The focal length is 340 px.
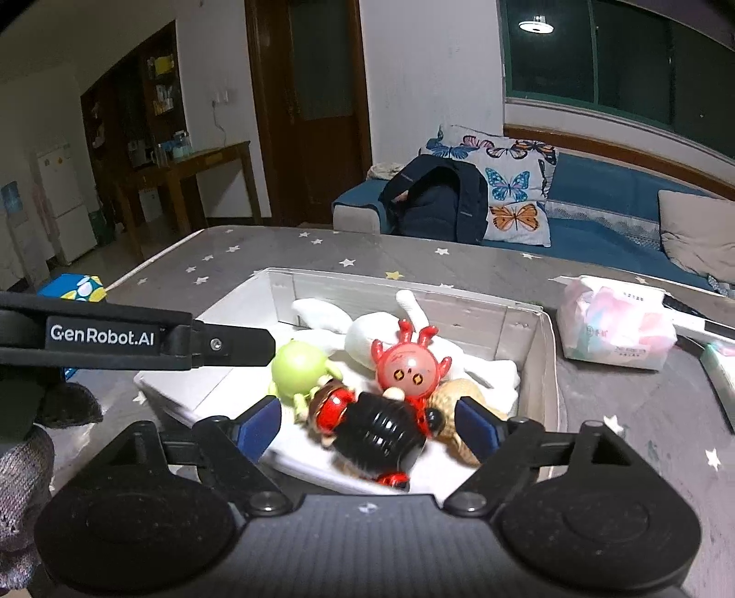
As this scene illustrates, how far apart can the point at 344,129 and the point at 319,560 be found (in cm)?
246.1

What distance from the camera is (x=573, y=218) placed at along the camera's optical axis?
1.462 metres

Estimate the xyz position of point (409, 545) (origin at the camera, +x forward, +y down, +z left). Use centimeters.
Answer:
(4.5, 3.6, -0.7)

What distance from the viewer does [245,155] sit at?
223.0 centimetres

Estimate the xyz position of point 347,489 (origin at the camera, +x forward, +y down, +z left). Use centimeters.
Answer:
(14.9, 8.2, 1.0)

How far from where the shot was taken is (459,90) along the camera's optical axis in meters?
1.533

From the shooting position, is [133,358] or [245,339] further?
[245,339]

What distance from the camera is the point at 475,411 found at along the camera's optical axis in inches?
4.31

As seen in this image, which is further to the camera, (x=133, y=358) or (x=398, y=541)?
(x=133, y=358)

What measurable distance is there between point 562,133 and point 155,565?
2366mm

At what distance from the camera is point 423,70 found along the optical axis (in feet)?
5.011

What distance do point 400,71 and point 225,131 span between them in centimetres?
144.5

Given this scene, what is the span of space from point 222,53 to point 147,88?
44.98 inches

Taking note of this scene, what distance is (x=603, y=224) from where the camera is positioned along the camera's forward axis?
55.06 inches

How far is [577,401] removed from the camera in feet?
0.843

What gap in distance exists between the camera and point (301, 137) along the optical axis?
2.256m

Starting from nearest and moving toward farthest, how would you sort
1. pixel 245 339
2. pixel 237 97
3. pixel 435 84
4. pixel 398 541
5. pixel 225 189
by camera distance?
pixel 398 541, pixel 245 339, pixel 435 84, pixel 237 97, pixel 225 189

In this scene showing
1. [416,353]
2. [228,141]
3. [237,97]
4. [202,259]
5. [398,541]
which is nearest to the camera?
[398,541]

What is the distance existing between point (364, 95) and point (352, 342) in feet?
6.496

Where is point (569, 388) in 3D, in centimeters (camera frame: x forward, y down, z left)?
(27.0, 6.5, -18.6)

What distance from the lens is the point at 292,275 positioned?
0.342 meters

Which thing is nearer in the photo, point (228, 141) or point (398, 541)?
point (398, 541)

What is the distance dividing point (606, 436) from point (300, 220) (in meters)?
2.774
